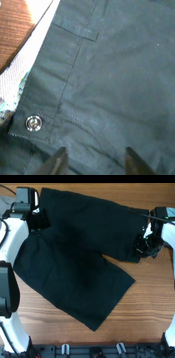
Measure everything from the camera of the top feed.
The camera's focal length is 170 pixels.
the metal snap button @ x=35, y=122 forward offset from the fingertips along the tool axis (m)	0.079
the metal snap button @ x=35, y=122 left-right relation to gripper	left
